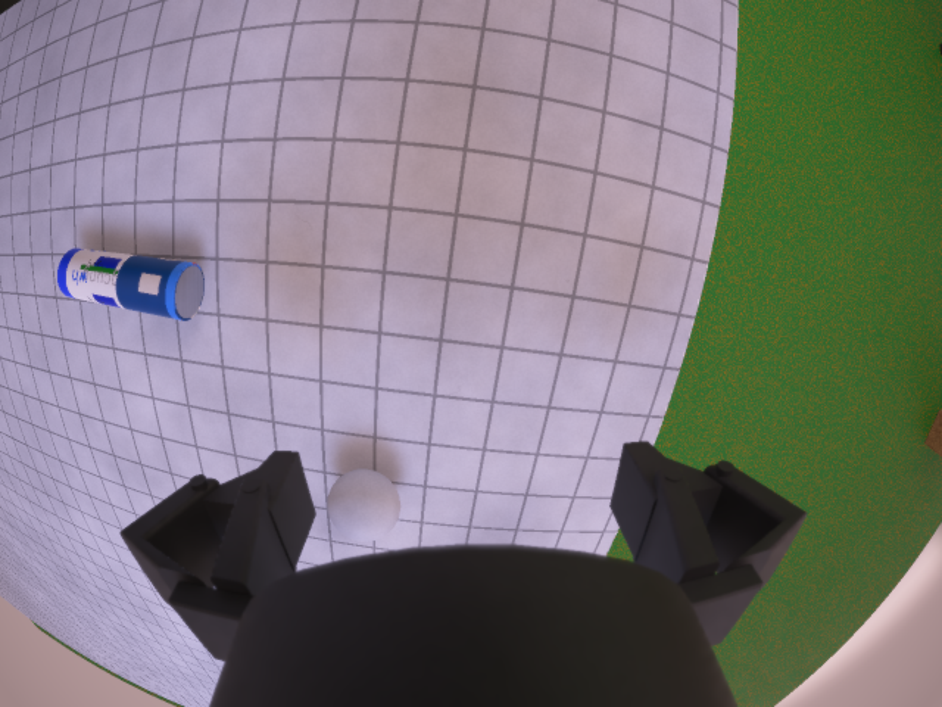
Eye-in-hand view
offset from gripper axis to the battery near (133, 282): left: 0.12 m, up: 0.05 m
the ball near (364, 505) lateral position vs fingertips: left: 0.03 m
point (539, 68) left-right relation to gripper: right
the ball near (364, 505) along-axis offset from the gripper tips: 0.03 m
